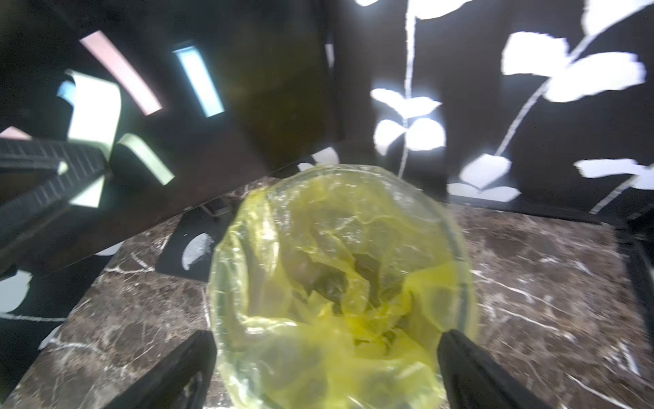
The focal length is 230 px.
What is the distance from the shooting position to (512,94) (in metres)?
0.359

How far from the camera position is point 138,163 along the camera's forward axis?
0.322m

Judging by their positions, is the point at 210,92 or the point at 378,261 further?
the point at 378,261

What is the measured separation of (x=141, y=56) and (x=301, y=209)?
23.1 centimetres

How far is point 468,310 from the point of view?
0.607 ft

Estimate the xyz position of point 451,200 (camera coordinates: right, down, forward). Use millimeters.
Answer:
(306, -22, 547)

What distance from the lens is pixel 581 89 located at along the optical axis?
0.326 meters

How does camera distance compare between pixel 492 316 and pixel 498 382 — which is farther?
pixel 492 316

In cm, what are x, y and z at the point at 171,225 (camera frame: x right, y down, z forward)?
(-42.4, 3.8, 63.7)

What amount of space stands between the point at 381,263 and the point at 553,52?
35.4cm

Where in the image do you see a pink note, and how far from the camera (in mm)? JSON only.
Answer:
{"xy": [120, 71], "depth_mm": 246}

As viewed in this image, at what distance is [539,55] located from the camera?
31.1 cm

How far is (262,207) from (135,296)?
505 mm

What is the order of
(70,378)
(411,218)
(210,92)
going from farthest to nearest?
(70,378)
(210,92)
(411,218)

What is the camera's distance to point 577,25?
0.914ft

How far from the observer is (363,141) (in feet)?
1.732

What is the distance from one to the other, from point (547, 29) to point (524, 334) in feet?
1.390

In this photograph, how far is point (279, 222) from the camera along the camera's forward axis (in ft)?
0.913

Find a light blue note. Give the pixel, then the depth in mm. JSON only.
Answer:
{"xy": [200, 79], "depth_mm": 272}
